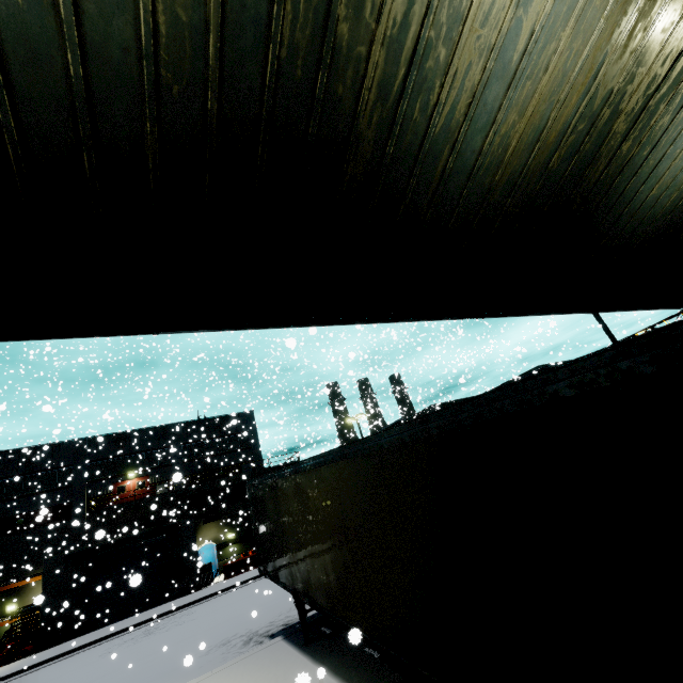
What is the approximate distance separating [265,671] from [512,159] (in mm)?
10932

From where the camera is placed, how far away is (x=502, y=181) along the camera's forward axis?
494 cm

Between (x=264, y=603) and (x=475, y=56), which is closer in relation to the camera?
(x=475, y=56)

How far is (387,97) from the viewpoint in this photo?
357 cm

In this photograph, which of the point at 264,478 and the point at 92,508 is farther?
the point at 92,508

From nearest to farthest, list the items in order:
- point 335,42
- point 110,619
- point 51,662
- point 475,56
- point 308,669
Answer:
point 335,42
point 475,56
point 308,669
point 51,662
point 110,619

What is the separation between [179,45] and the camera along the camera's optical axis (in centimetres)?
269

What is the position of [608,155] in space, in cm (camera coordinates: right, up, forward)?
(433, 301, 553)

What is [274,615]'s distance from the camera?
12805 millimetres

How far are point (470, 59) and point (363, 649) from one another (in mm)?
9983

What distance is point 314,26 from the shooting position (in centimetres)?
296

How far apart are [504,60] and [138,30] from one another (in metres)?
3.69

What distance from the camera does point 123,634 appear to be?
1853 cm

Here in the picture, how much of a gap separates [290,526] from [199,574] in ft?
75.0

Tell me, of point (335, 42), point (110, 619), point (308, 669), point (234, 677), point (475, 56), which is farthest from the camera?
point (110, 619)

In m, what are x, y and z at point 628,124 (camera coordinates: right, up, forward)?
(4.43, 3.36, 5.28)

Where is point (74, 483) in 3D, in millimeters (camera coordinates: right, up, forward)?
(-24035, -12809, 30703)

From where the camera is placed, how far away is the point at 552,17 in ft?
12.4

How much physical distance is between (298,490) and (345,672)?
10.7 ft

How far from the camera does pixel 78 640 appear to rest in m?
19.8

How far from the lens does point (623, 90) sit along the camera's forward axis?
482cm

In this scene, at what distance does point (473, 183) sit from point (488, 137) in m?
0.56

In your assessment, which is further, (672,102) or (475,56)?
(672,102)
